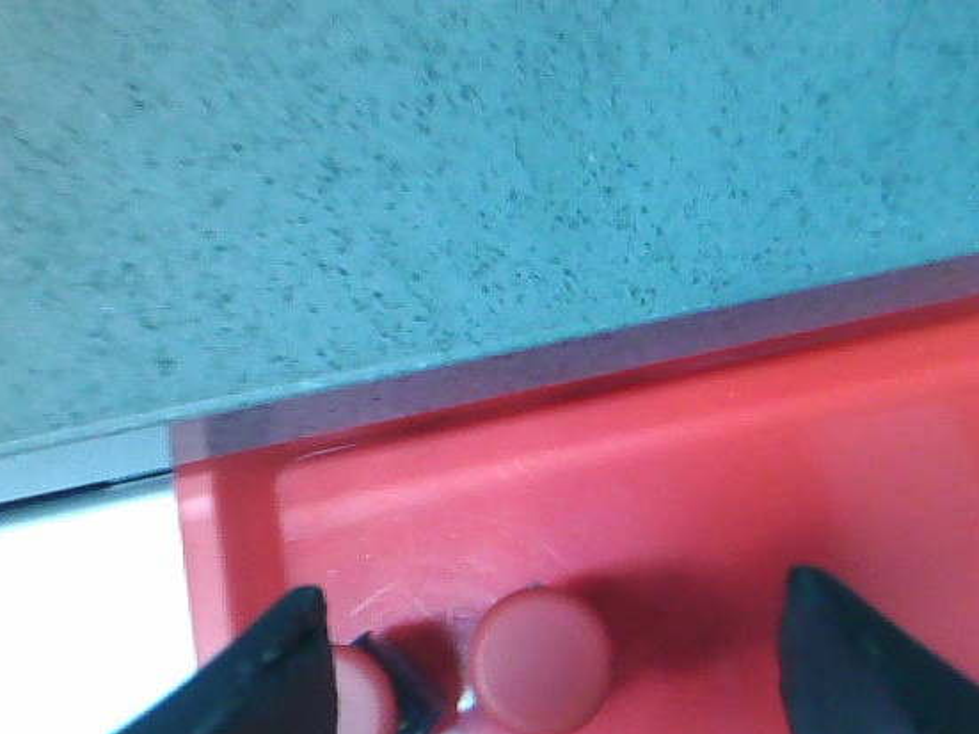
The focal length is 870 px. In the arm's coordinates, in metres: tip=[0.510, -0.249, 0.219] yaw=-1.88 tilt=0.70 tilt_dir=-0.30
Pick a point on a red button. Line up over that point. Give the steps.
Red button: at (542, 665)
Where the gripper would land: (575, 683)
Offset right in the image ≈ -0.008 m
Offset up in the image ≈ 0.005 m
Image right, in the arm's axes = (cos(yaw), sin(yaw)) = (cos(-1.88), sin(-1.88)) = (-0.304, -0.953)
Image up, in the arm's axes = (-sin(yaw), cos(yaw)) = (0.953, -0.304)
Move = offset right × image right + offset up × image up = -0.008 × (-0.304, -0.953) + 0.005 × (0.953, -0.304) = (0.007, 0.006) m
New position = tip + move = (0.510, -0.249) + (0.007, 0.006) = (0.517, -0.243) m
Distance to move = √(0.007² + 0.006²) = 0.009 m
Lined up before moving (within 0.02 m)? 0.009 < 0.02, so yes
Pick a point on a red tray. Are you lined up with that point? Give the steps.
Red tray: at (837, 464)
Where the gripper would land: (575, 683)
Offset right in the image ≈ 0.096 m
Offset up in the image ≈ 0.076 m
Image right, in the arm's axes = (cos(yaw), sin(yaw)) = (cos(-1.88), sin(-1.88)) = (-0.304, -0.953)
Image up, in the arm's axes = (-sin(yaw), cos(yaw)) = (0.953, -0.304)
Move = offset right × image right + offset up × image up = 0.096 × (-0.304, -0.953) + 0.076 × (0.953, -0.304) = (0.043, -0.115) m
New position = tip + move = (0.510, -0.249) + (0.043, -0.115) = (0.553, -0.364) m
Distance to move = √(0.043² + (-0.115)²) = 0.123 m
Lined up (within 0.02 m)? 0.123 ≥ 0.02, so no
